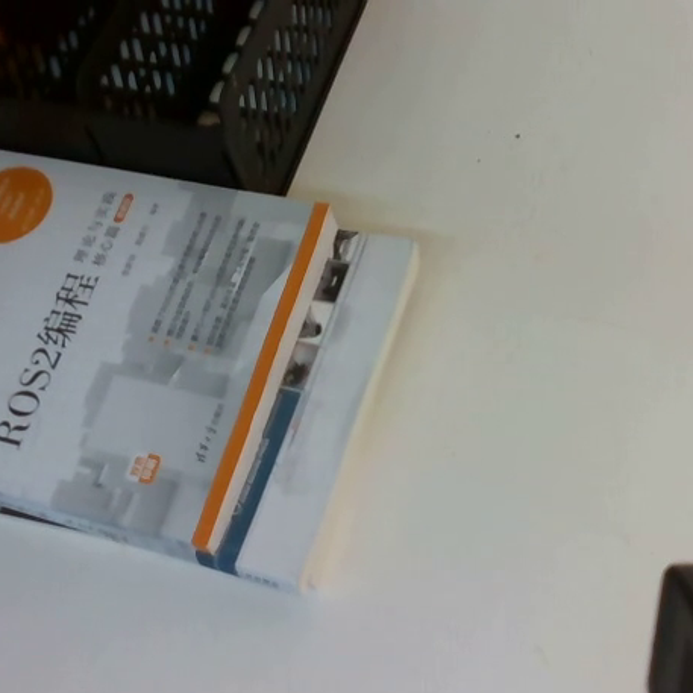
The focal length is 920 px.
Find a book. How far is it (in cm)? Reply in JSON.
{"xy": [111, 348], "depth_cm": 47.1}
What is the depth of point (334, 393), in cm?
44.8
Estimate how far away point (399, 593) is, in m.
0.432
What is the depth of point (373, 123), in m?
0.556
